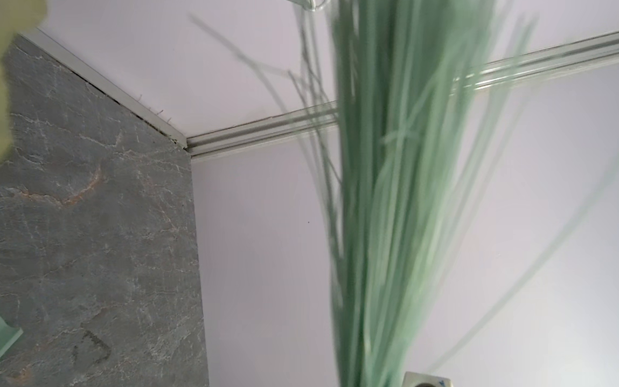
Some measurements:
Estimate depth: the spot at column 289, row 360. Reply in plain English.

Looks like 63.2 centimetres.

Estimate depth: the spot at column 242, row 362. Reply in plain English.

Looks like 64.3 centimetres.

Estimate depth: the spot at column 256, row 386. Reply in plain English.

Looks like 62.9 centimetres.

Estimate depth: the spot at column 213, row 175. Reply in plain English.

Looks like 74.2 centimetres.

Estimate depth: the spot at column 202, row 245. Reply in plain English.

Looks like 71.0 centimetres.

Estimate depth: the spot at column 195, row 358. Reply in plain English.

Looks like 57.8 centimetres.

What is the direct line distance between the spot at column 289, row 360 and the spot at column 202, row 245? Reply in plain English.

Around 25.7 centimetres, point to point.

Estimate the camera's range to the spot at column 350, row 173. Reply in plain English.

Approximately 7.2 centimetres.

